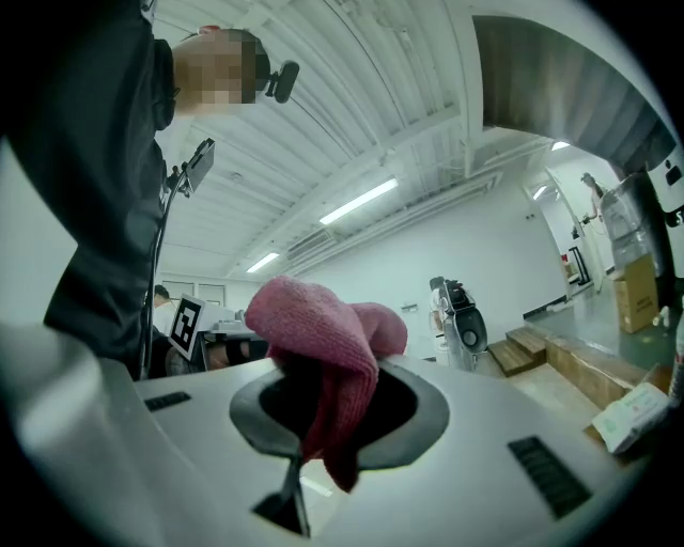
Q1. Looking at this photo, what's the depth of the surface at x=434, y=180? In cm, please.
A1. It's roughly 235.6 centimeters from the lens.

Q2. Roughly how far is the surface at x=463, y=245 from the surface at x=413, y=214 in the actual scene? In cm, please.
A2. Looks like 104.8 centimeters.

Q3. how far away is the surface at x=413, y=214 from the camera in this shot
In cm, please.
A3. Approximately 268.1 centimeters.

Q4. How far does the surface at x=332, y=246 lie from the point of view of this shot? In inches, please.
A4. That's 140.0 inches.

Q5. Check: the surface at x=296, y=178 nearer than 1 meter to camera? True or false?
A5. false

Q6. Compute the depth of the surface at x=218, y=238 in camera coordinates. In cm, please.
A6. It's roughly 278.3 centimeters from the lens.

